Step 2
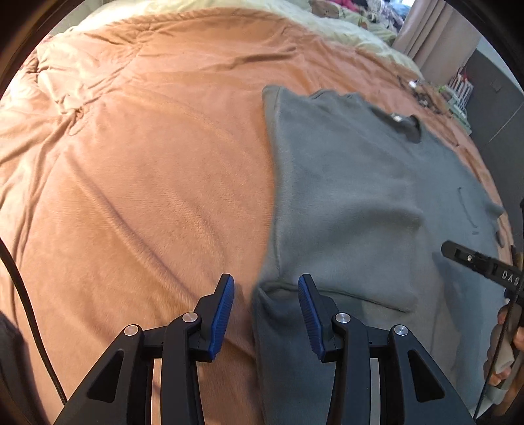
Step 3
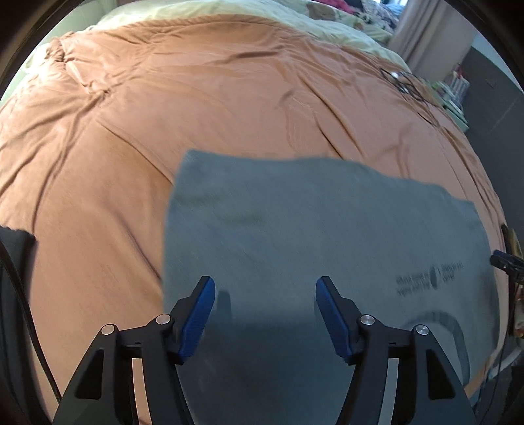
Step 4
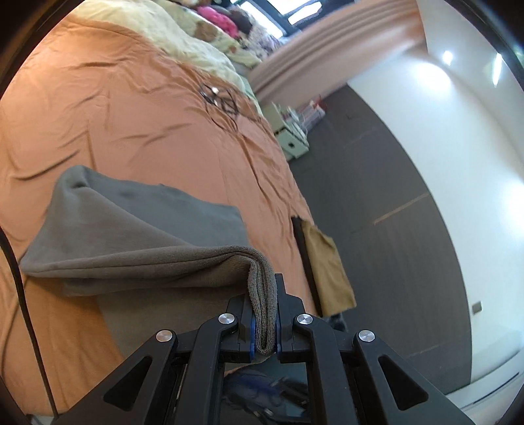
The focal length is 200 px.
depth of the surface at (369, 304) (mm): 1309
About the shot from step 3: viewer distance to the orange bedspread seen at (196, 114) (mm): 231
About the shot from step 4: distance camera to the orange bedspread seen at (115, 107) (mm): 317
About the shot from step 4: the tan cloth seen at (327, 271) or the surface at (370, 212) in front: tan cloth seen at (327, 271)
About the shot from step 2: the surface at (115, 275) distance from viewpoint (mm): 116
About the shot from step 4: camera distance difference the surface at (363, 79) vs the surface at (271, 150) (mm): 503
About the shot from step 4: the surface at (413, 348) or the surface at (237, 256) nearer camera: surface at (237, 256)
